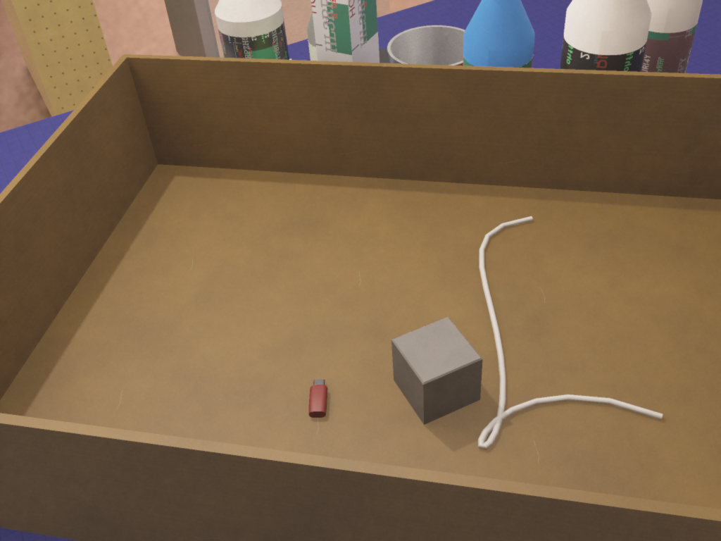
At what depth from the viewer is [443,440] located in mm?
516

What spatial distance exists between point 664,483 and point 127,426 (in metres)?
0.357

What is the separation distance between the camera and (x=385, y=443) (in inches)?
20.38

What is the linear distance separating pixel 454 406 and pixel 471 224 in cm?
20.5

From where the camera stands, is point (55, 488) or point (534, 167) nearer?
point (55, 488)

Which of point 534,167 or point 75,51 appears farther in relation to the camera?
point 75,51

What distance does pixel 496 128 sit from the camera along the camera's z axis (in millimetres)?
679

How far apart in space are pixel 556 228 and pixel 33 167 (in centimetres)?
42.6

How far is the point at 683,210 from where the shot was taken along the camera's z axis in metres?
0.676

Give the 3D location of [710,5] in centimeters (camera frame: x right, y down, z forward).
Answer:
(43.8, -33.0, 97.0)

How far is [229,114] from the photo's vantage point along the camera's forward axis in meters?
0.725

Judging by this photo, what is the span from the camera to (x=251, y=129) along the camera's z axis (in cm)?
73.2

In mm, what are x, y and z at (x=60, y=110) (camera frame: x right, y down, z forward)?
(-779, -416, 2013)

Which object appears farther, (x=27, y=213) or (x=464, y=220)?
(x=464, y=220)

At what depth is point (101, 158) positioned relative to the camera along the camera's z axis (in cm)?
67.8

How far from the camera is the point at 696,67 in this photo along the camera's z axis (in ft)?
2.825

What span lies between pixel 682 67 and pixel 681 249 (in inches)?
7.29
